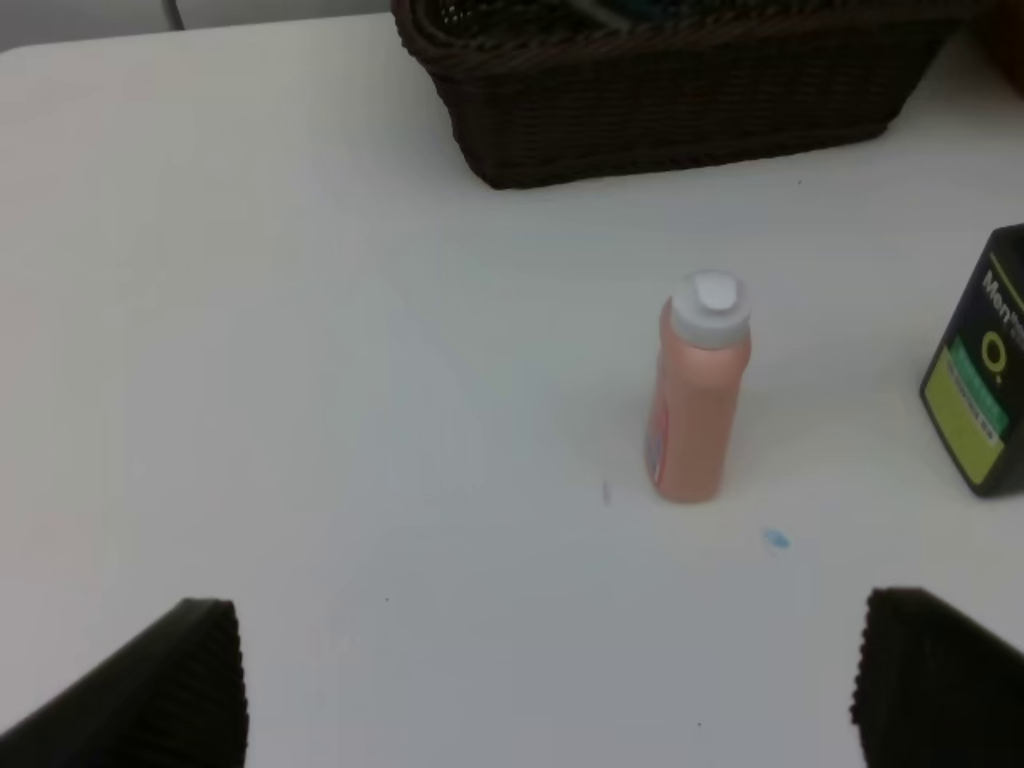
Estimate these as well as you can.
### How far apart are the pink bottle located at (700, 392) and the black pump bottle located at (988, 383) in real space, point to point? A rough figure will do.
12 centimetres

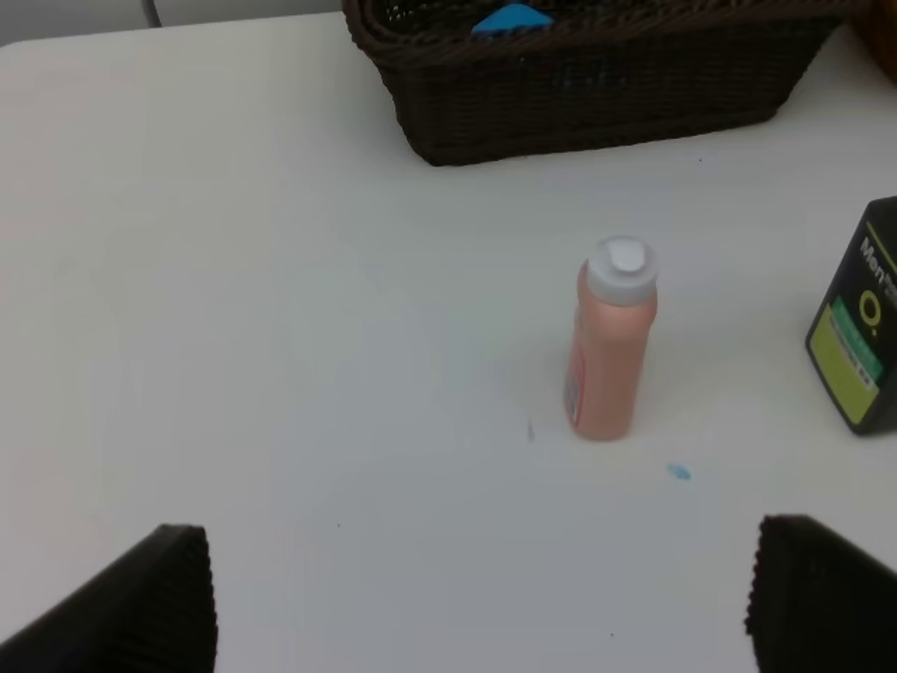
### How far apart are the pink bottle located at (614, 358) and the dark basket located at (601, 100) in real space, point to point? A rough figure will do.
23 centimetres

